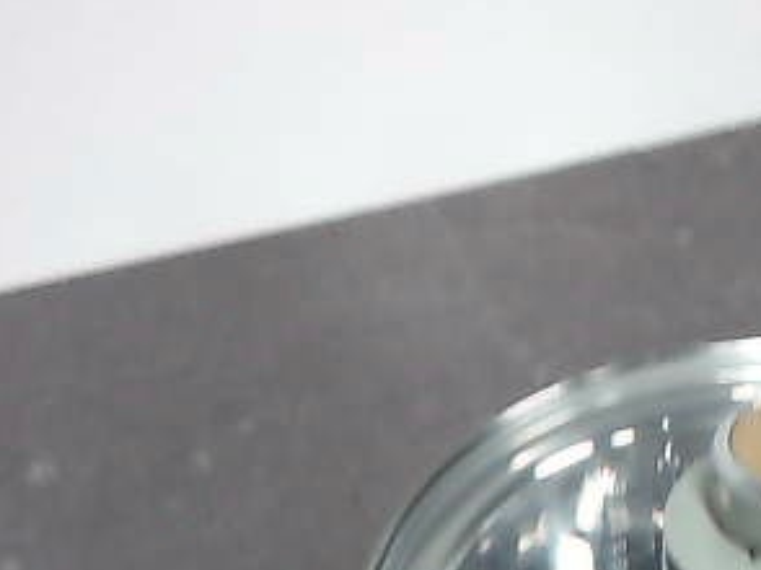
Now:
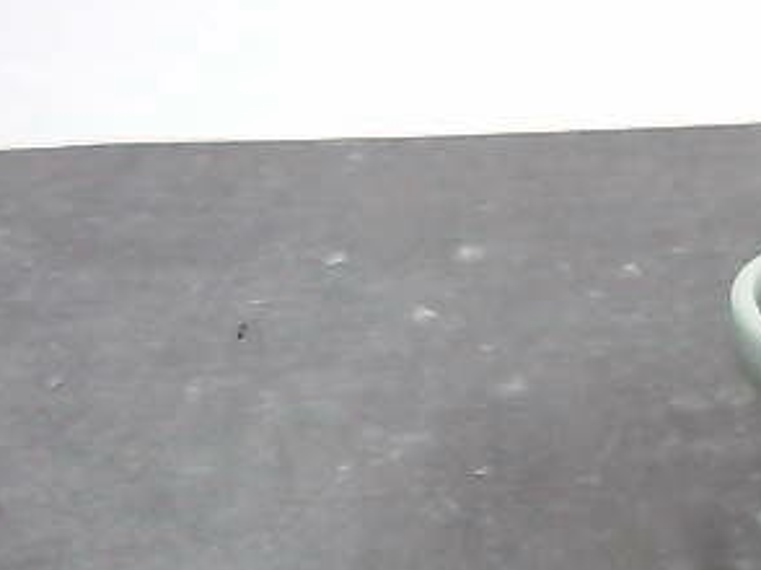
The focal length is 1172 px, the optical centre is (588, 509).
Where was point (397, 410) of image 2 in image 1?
out of view
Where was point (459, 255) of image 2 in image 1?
[31, 476]
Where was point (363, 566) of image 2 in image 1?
out of view
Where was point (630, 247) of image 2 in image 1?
[198, 431]
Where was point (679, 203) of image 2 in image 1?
[237, 359]
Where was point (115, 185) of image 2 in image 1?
out of view
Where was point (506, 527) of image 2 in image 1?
out of view
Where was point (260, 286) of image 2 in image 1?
out of view
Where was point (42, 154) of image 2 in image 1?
out of view
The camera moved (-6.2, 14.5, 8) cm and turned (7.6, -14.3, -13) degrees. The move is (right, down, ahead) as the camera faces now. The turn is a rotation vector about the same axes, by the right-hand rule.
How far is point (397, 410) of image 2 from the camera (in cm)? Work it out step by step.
Match in image 1: out of view, so can't triangulate
Depth ≈ 44.3 cm
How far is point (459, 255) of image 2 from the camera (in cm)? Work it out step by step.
Match in image 1: (31, 476)
Lens distortion: small
Without the rotation = (31, 476) rotated by (-7.6, 14.3, 13) degrees = (359, 544)
Disparity in y = 544 − 255 = 289 px
Pixels from centre = 544 − 509 = 35 px
Depth = (focal length × move down − pixels from centre × move ahead) ÷ disparity = (1172 × 14.5 − 35 × 8) ÷ 289 = (16994 − 280) ÷ 289 = 16714 ÷ 289 = 57.8 cm
